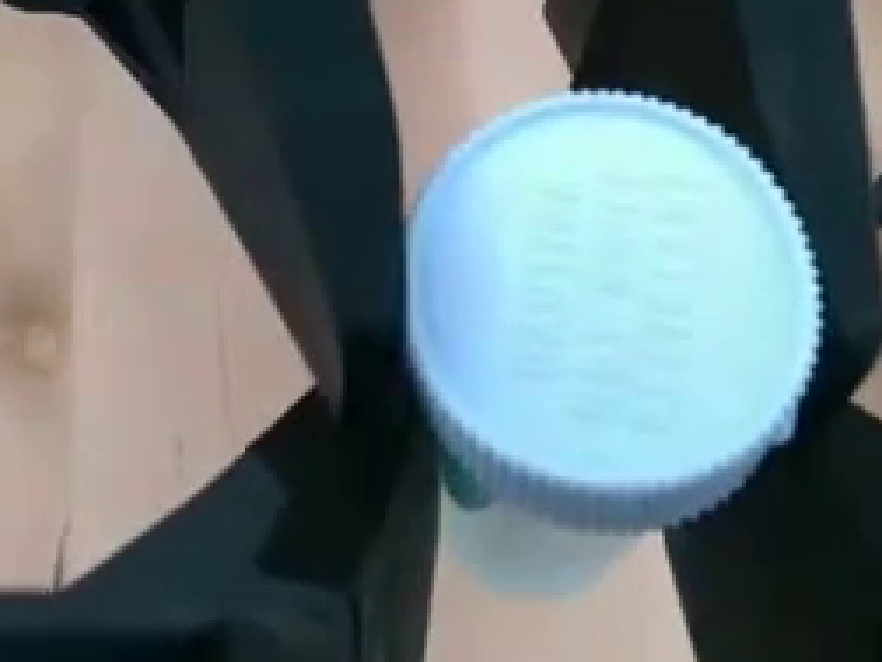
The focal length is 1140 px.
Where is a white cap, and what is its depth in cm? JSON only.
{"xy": [617, 292], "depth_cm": 6.5}
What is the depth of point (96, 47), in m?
0.425
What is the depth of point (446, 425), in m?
0.063
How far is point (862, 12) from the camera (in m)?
0.436
